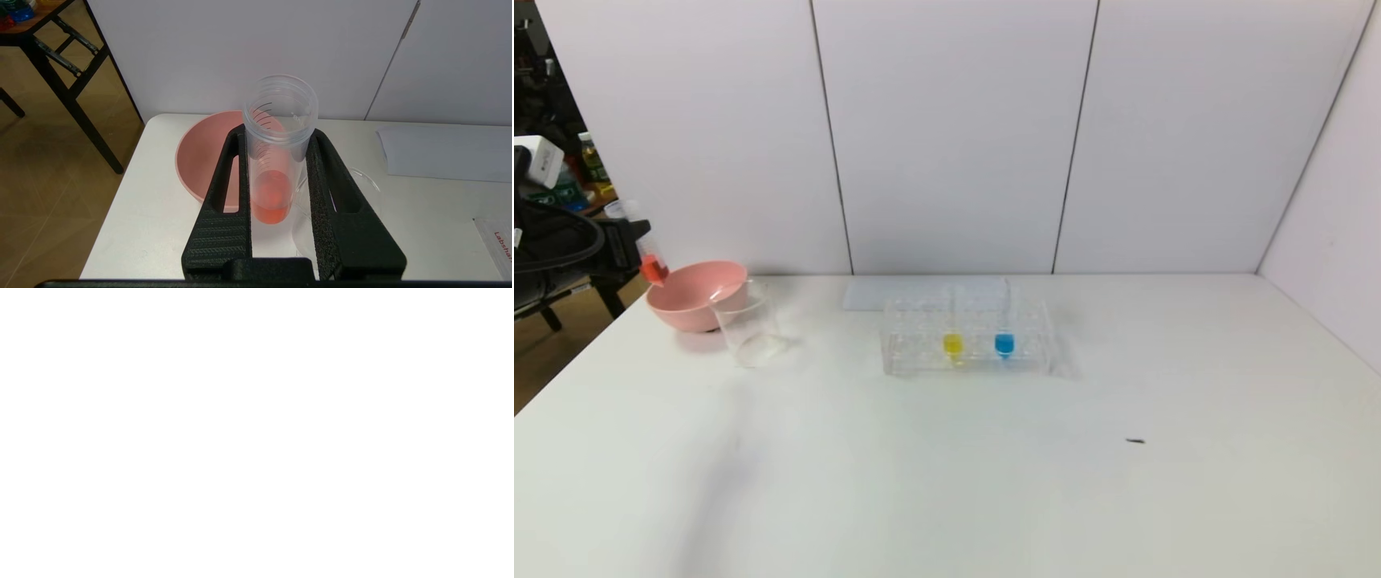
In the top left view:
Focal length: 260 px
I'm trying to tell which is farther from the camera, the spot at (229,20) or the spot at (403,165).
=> spot at (403,165)
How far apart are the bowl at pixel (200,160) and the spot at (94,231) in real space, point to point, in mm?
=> 996
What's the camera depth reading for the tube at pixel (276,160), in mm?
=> 117
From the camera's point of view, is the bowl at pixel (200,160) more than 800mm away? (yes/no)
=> No
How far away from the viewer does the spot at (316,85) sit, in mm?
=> 409
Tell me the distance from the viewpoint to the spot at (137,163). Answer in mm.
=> 402
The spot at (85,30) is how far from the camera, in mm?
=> 1993
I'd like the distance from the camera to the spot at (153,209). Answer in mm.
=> 353
